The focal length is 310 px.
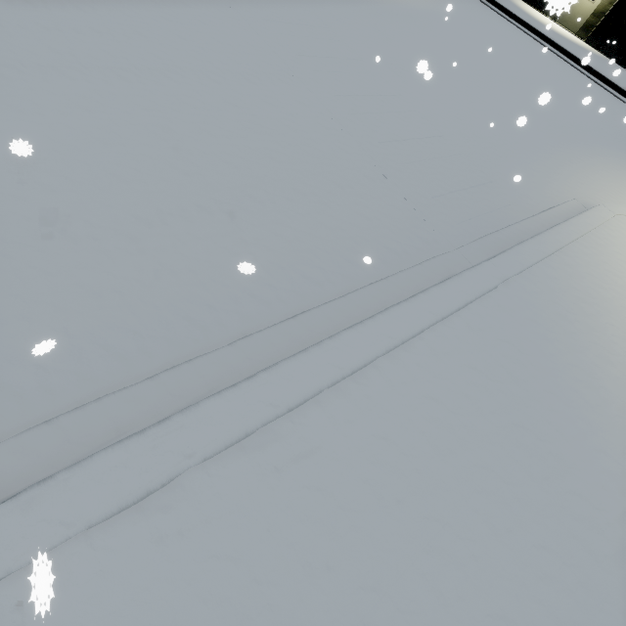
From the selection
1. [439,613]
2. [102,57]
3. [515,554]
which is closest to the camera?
[439,613]

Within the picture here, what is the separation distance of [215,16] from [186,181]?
4.95 meters

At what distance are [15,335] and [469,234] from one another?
211 inches

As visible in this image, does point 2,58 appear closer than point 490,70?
Yes

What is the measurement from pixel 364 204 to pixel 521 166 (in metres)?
4.69

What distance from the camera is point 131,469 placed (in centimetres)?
185

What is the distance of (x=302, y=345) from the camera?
112 inches

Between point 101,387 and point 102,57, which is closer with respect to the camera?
point 101,387

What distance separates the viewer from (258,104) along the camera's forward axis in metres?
4.89

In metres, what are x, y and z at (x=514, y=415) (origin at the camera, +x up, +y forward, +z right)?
(-0.95, 2.91, 1.88)

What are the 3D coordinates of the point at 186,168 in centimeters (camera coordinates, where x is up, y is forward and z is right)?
(170, 369, -149)

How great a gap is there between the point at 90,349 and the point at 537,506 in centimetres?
374

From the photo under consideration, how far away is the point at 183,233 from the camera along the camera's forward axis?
10.5 ft

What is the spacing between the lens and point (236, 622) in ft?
5.49

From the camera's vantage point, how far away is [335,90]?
5926 mm

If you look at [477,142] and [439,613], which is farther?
[477,142]

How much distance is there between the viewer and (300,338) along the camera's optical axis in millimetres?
2885

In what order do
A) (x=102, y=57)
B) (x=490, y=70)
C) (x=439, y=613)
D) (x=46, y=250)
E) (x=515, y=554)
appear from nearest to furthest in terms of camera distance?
1. (x=439, y=613)
2. (x=515, y=554)
3. (x=46, y=250)
4. (x=102, y=57)
5. (x=490, y=70)

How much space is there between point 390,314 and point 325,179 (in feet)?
7.78

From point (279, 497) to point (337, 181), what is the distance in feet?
12.9

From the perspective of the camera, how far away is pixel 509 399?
2.98m

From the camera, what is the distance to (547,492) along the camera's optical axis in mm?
2592

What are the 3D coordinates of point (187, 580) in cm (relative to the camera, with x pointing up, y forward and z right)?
(-146, 171, -68)
